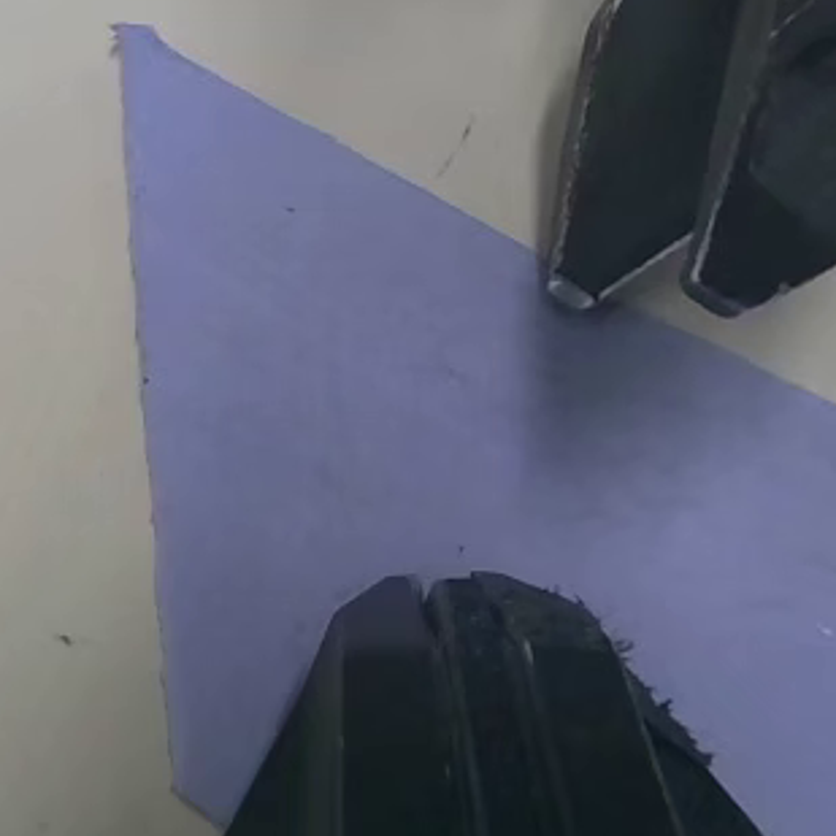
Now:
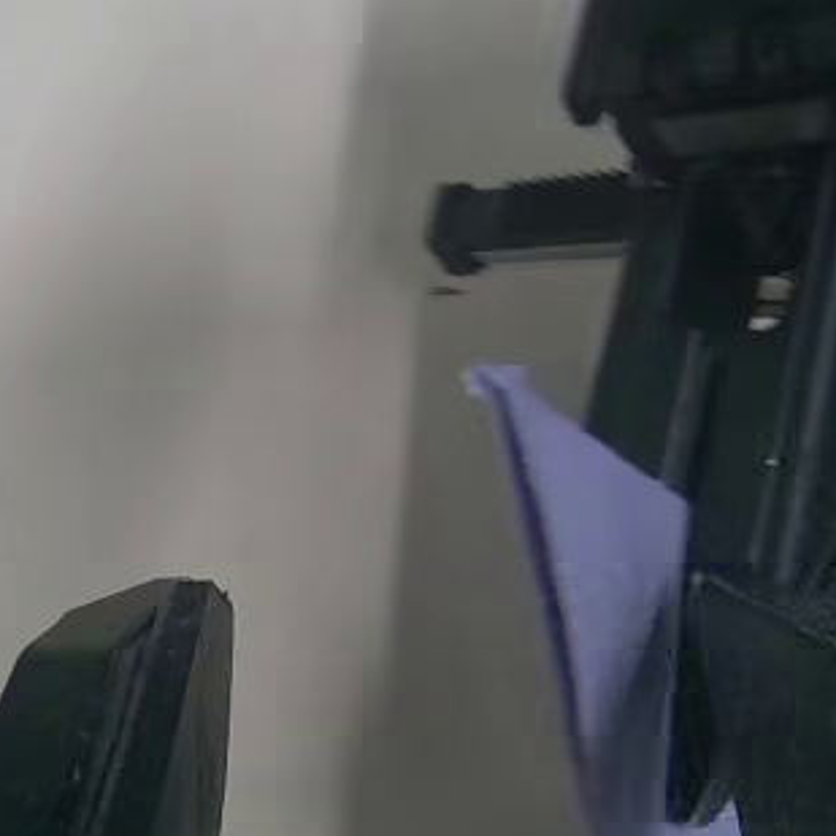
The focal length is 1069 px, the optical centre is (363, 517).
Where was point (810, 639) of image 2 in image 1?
on the gripper
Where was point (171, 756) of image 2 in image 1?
on the gripper
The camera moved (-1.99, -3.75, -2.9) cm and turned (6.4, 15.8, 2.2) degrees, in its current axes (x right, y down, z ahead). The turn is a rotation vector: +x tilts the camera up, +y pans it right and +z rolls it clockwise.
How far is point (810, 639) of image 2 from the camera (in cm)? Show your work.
Same point in image 1: it moves with the camera, so can't triangulate
Estimated depth ≈ 7.6 cm
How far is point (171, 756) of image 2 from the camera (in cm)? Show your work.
Same point in image 1: it moves with the camera, so can't triangulate
Estimated depth ≈ 6.7 cm
